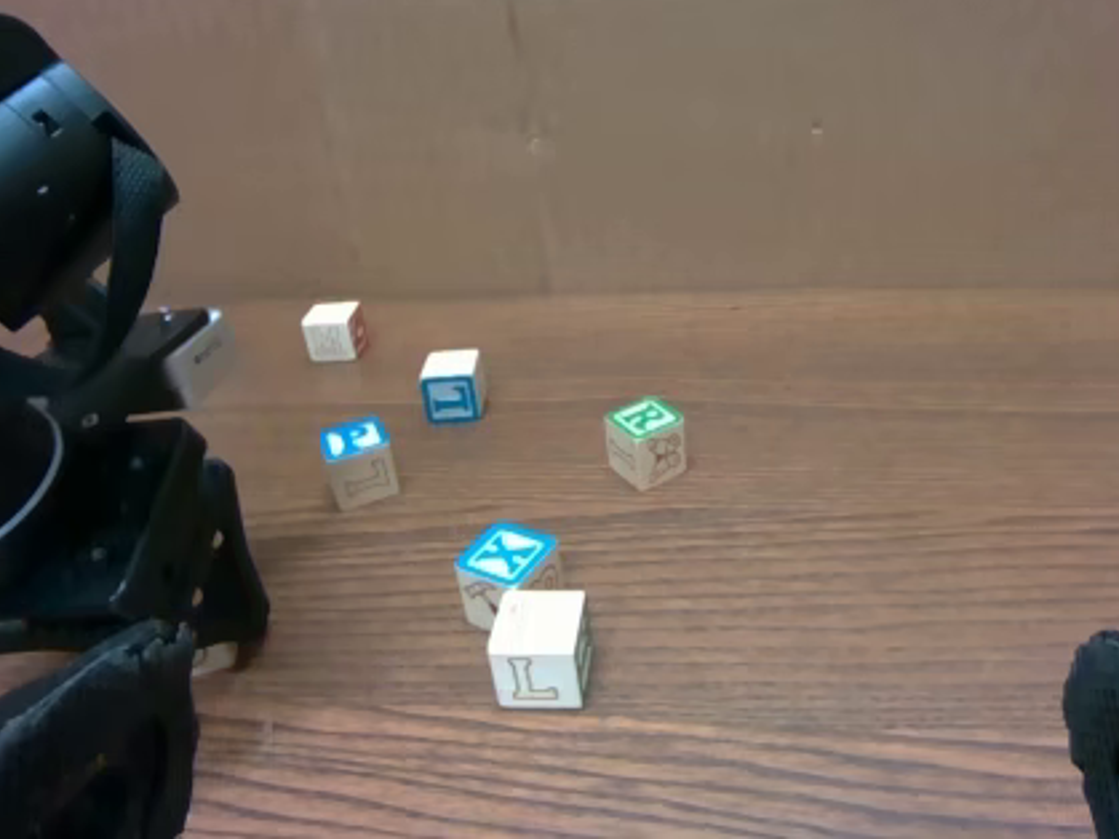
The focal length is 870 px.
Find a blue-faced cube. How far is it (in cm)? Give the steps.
Pixel: (511, 559)
Endpoints: (459, 594), (554, 540)
Size in the image = sqrt((554 - 459)^2 + (594 - 540)^2) = 109 px
Real size: about 4.2 cm
Distance from the camera = focal length * real size / size in the image = 870 * 4.2 / 109 = 33.5 cm
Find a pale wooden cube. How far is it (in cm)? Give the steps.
Pixel: (540, 637)
Endpoints: (539, 591), (539, 706)
Size in the image = 706 - 591 = 115 px
Real size: about 3.9 cm
Distance from the camera = focal length * real size / size in the image = 870 * 3.9 / 115 = 29.5 cm
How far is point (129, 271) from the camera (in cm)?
24.1
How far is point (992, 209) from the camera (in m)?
0.581
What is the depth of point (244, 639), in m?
0.333
